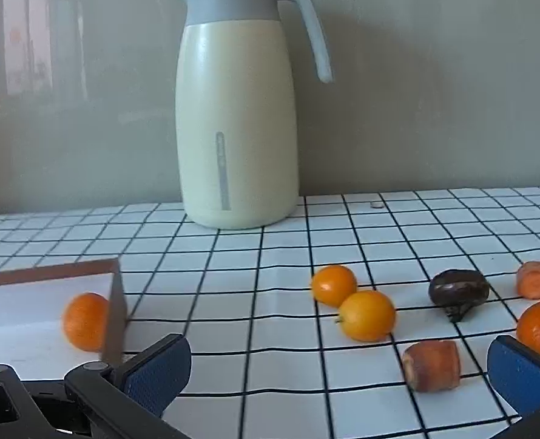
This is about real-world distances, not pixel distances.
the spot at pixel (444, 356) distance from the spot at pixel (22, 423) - 0.21 m
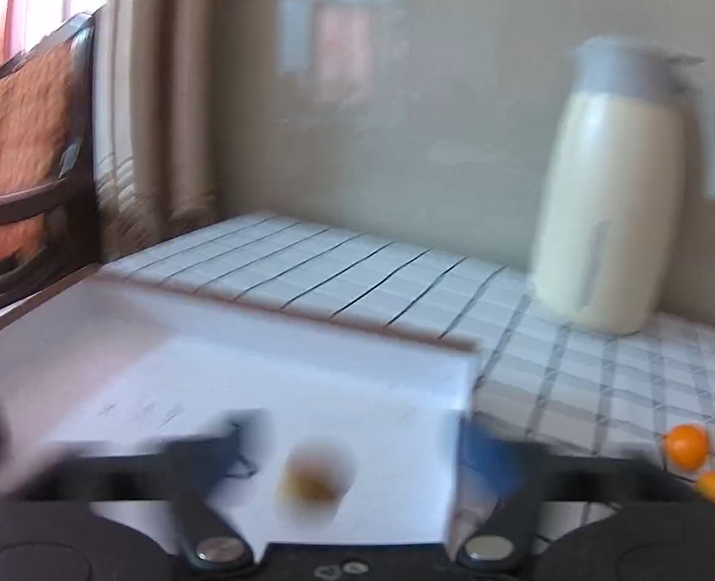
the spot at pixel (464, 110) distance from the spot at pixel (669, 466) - 0.44 m
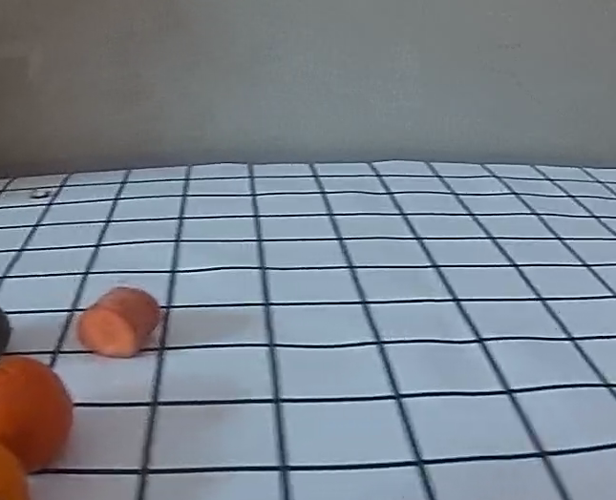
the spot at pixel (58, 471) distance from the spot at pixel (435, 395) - 0.15 m
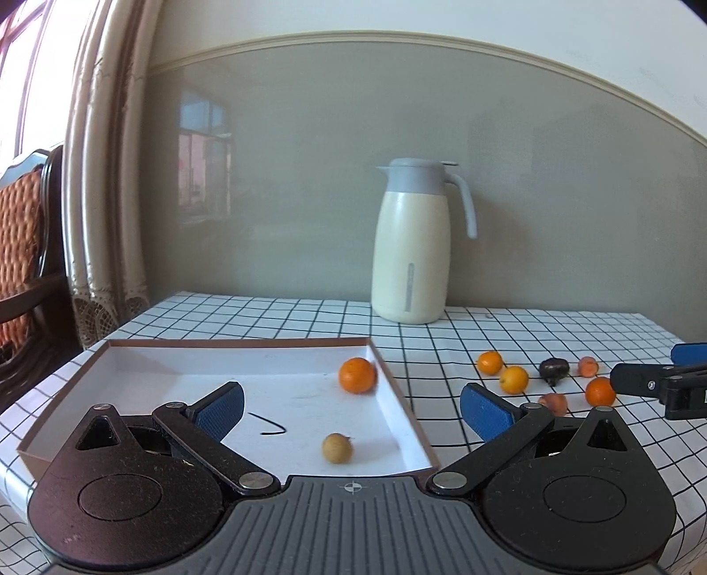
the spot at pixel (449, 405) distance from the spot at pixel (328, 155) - 0.50 m
